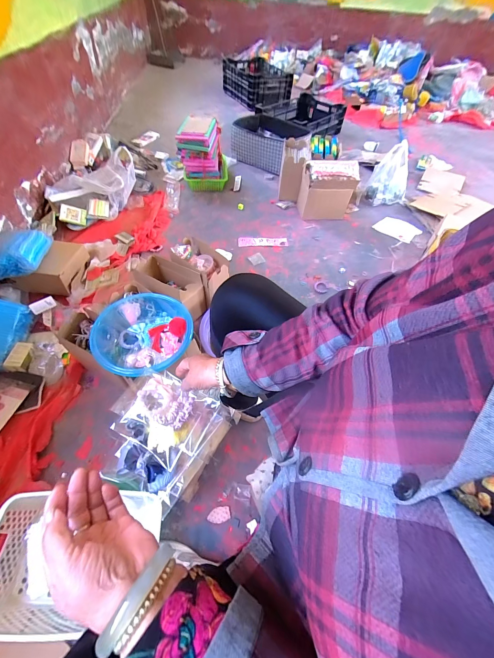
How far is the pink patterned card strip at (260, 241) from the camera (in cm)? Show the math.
Edge pixels: (237, 242), (287, 242)
True size: about 23.8 cm
Apparent size = 287 - 237 = 50 px
Focal length: about 270 px
Distance from the camera = focal length * true size / apparent size = 270 * 23.8 / 50 = 128.5 cm
